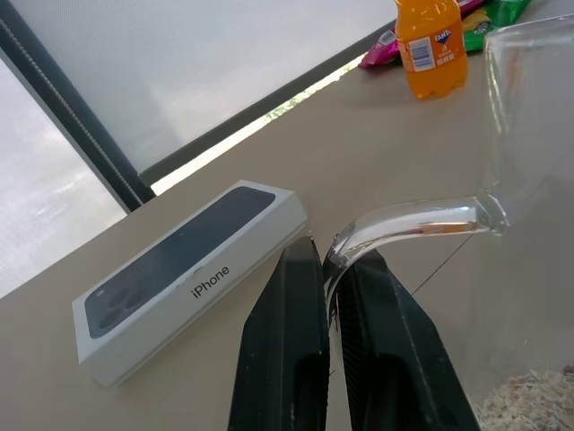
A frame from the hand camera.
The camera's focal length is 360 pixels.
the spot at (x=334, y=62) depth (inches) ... 33
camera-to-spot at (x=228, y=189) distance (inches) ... 13
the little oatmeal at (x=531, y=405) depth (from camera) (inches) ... 5
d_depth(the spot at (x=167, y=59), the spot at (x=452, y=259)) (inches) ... 17
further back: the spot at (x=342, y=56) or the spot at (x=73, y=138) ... spot at (x=342, y=56)
